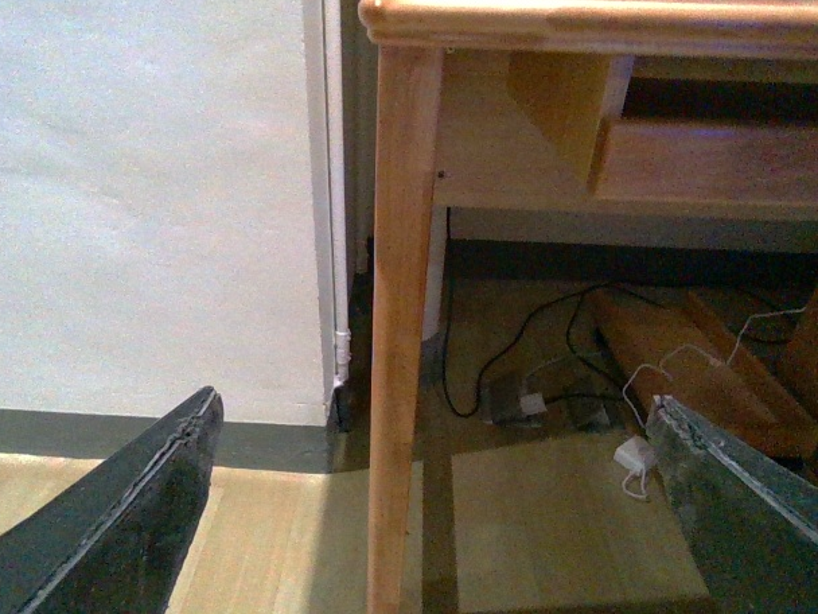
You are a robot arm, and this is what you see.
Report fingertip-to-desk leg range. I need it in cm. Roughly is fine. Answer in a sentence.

The gap between the jaw tips and the desk leg is about 26 cm.

